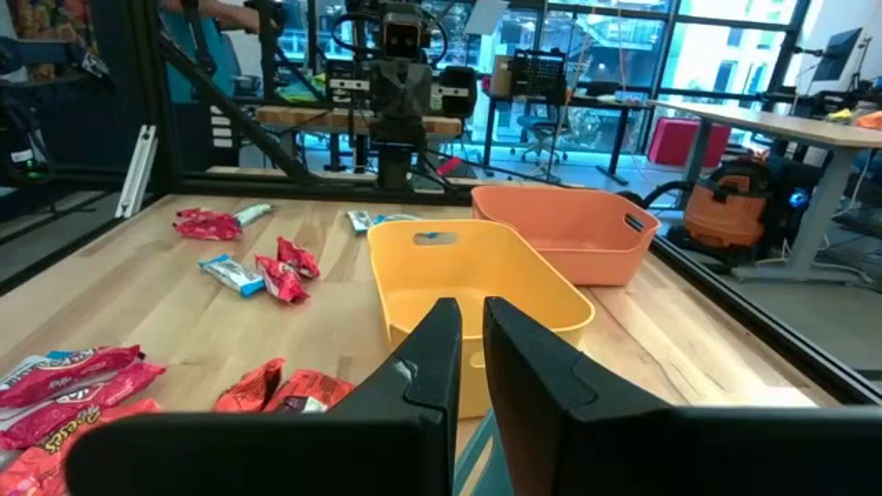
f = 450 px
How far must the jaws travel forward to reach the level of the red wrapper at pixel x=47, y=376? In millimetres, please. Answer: I'd say 139 mm.
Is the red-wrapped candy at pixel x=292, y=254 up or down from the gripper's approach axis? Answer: You'd move down.
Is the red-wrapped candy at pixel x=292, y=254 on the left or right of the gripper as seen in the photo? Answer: Left, I think.
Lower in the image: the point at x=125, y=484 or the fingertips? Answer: The point at x=125, y=484 is lower in the image.
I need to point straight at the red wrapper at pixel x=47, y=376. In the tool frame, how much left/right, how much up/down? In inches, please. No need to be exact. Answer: It's 10 in to the left and 5 in down in the gripper's frame.
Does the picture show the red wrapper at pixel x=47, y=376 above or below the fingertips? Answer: The red wrapper at pixel x=47, y=376 appears below the fingertips in the picture.
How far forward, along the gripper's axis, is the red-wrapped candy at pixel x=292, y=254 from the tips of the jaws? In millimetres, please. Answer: 358 mm from the fingertips.
